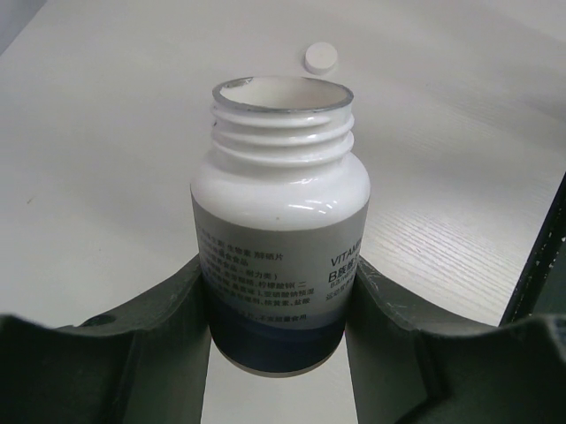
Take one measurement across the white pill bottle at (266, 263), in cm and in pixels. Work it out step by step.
True span ~ 9.2 cm
Endpoints: (248, 368), (300, 77)
Span in the image = sqrt((300 - 248)**2 + (368 - 77)**2) = 296 px
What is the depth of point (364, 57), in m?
0.42
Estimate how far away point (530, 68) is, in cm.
40.6
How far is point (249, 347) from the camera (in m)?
0.11
